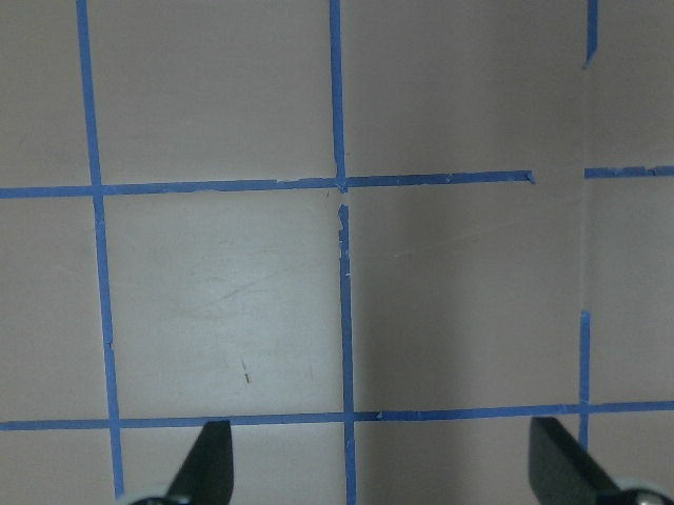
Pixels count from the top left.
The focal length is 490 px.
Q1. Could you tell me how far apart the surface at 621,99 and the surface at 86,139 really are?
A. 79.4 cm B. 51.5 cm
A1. B

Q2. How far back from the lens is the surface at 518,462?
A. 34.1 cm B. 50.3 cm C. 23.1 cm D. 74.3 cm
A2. B

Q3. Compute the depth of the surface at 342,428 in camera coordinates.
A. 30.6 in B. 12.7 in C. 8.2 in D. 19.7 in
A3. D

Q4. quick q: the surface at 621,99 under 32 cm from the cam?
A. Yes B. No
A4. B

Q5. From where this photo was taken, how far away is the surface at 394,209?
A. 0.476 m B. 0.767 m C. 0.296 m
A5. A

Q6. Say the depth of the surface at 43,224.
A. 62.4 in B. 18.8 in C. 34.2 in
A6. B

